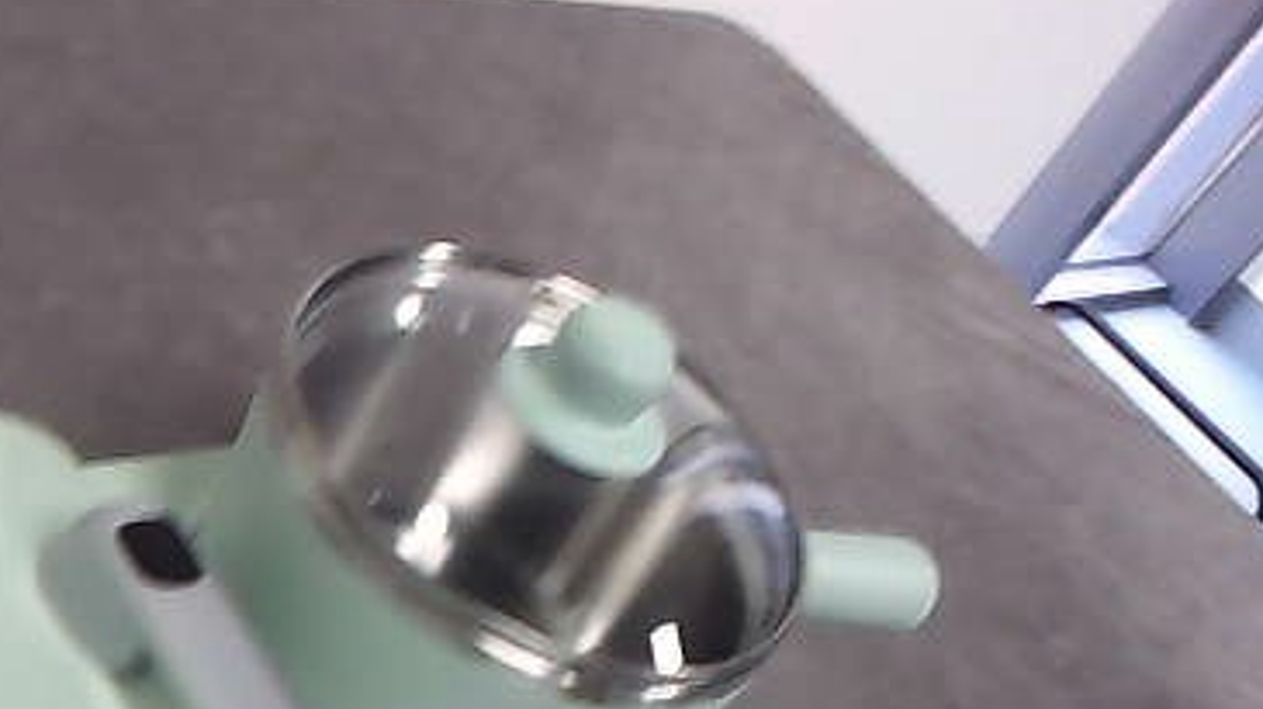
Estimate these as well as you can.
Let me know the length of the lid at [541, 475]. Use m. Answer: Roughly 0.152 m.
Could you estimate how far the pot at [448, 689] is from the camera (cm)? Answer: Estimated at 37.2 cm.
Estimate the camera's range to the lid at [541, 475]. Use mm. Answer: Somewhere near 401 mm.
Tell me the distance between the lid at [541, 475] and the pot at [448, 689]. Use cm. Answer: Looks like 6.4 cm.
